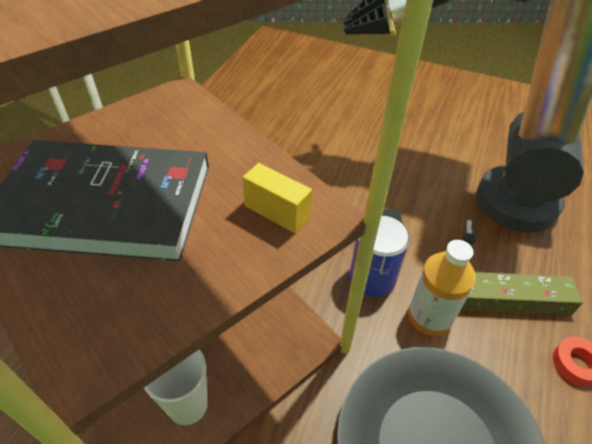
Camera distance of the bottle @ (442, 289)? In m, please. Roughly is fine.
0.60
Camera distance of the spot at pixel (87, 22)? In m, please. Roughly is fine.
0.19
Camera distance of the box @ (277, 197)? In m, please. Roughly is fine.
0.43
Camera distance of the spot at pixel (361, 379)? In m, please. Roughly is fine.
0.61
Camera distance of the spot at pixel (458, 413)? In m, please. Roughly is fine.
0.60
Camera distance of the spot at pixel (170, 68)? In m, please. Roughly is fine.
2.34
What depth would a depth sensor at the camera report for the spot at pixel (471, 386)? In m, please. Roughly is fine.
0.61
The spot at pixel (471, 386) is how far from the spot at pixel (161, 437)? In m, please. Roughly is fine.
0.40
